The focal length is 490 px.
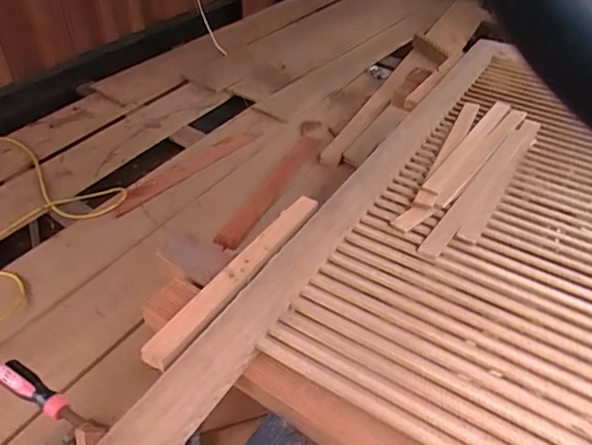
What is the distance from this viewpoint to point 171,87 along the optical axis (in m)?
1.791

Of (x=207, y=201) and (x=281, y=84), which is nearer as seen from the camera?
(x=207, y=201)

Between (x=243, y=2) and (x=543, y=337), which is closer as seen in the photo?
(x=543, y=337)

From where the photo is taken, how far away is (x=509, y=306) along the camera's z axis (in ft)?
2.176

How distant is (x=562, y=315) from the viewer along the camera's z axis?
0.650 m

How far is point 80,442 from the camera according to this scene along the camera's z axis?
496mm

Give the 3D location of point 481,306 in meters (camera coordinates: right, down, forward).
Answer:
(0.249, 0.112, 0.664)

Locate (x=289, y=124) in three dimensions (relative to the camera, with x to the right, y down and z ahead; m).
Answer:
(-0.023, -0.340, 1.721)

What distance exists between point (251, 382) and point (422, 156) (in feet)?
1.751

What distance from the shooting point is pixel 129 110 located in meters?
1.746

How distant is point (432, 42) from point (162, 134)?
1371 millimetres

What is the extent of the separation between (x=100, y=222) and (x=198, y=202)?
27.6cm

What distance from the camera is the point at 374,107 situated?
1745 mm

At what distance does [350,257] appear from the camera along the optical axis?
0.716 meters

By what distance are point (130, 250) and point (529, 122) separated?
978 mm

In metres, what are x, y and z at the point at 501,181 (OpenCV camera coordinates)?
(0.344, -0.068, 0.826)

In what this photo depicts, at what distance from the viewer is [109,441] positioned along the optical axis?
1.641 ft

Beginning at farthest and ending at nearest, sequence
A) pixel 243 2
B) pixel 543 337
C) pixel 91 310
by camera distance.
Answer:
1. pixel 243 2
2. pixel 91 310
3. pixel 543 337

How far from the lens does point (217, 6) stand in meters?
2.315

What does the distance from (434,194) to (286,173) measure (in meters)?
0.847

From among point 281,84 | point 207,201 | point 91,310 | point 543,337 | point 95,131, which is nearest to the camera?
point 543,337

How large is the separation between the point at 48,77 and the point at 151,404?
70.22 inches
